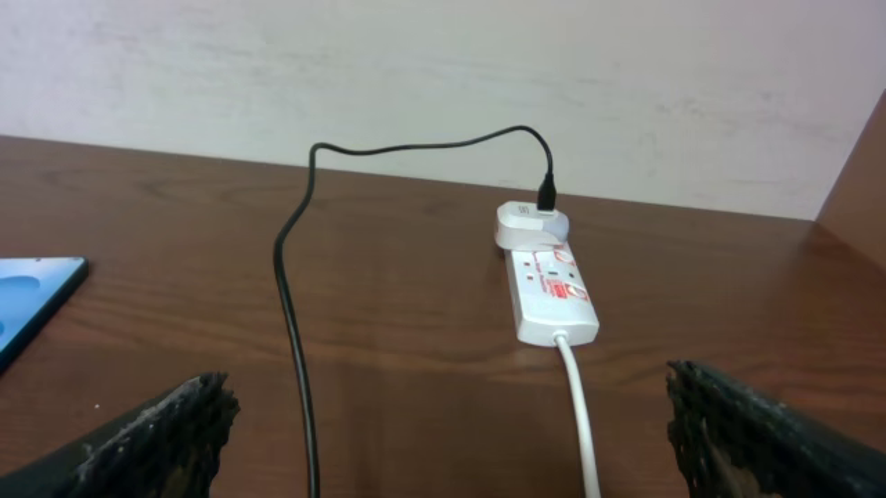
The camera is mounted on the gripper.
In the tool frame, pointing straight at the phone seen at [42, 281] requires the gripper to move down.
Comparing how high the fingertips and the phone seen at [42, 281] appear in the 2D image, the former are lower.
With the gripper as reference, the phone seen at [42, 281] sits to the left.
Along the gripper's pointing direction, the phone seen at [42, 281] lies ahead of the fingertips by 22.9 centimetres.
